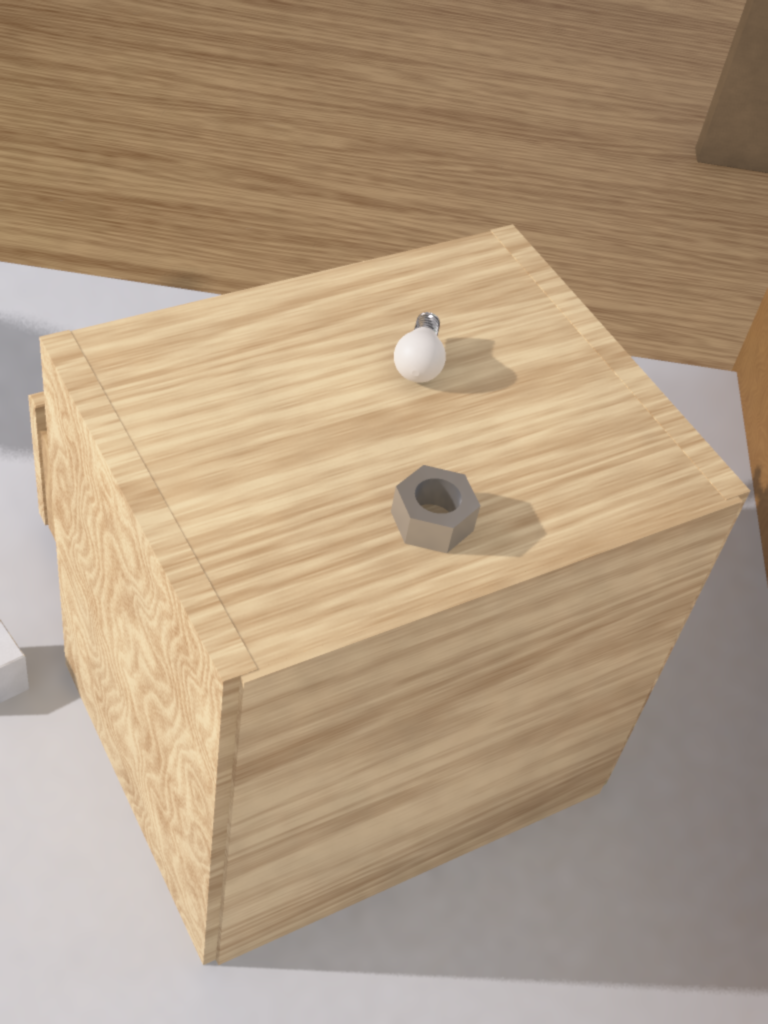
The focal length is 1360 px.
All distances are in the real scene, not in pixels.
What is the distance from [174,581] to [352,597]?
0.239 ft

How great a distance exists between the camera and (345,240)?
238.9 cm

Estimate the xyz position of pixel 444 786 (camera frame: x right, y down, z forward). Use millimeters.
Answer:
(31, 141, 696)

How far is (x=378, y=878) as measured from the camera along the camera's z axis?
0.74 metres

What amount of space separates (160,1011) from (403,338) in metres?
0.37

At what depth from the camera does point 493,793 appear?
29.02 inches

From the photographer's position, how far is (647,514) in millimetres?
611

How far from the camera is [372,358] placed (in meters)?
0.66

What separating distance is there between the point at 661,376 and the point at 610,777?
1.245 ft

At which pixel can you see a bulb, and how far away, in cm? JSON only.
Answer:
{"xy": [421, 350], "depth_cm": 63.1}

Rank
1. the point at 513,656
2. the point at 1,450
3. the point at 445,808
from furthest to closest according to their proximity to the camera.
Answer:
the point at 1,450 > the point at 445,808 > the point at 513,656

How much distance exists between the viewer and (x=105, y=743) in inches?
31.12

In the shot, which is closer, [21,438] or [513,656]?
[513,656]

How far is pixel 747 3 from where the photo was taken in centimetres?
248.1

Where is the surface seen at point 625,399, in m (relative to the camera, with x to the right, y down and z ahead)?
(0.117, -0.055, 0.660)

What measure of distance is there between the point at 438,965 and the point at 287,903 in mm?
96

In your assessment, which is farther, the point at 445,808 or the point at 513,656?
the point at 445,808

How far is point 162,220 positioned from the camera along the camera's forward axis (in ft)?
7.74
